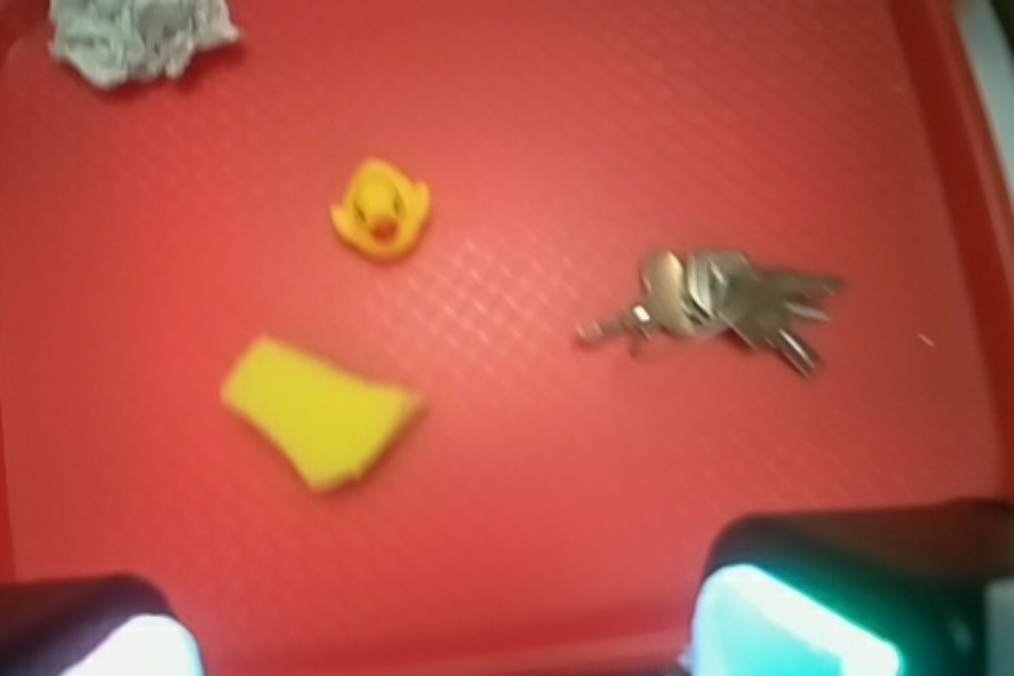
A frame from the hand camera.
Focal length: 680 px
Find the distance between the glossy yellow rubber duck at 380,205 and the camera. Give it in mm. 227
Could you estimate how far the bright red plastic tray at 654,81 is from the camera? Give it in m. 0.259
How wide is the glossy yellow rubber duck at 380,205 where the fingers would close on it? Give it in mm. 31
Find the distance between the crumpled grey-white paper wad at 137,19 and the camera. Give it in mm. 234
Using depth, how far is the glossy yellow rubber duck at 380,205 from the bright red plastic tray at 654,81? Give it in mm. 121
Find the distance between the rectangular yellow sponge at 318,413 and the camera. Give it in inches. 8.8
